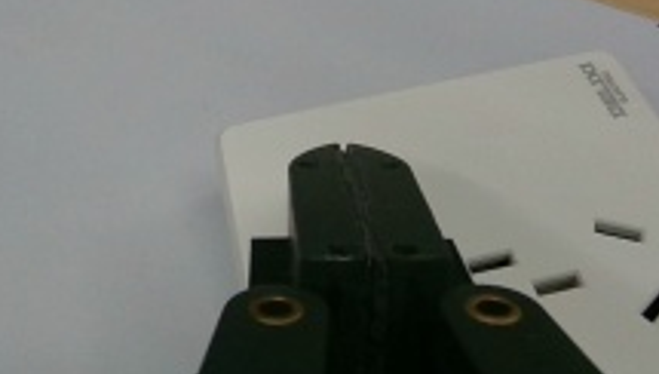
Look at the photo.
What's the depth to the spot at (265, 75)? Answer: around 17 centimetres
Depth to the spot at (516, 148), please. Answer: around 13 centimetres
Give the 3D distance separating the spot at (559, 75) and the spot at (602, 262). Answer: around 4 centimetres
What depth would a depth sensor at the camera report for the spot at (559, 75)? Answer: around 14 centimetres
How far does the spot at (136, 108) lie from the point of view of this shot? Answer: around 17 centimetres
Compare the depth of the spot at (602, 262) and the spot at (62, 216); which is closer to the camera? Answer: the spot at (602, 262)
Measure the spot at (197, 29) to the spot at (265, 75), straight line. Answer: around 3 centimetres
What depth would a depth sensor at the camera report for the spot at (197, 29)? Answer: around 19 centimetres
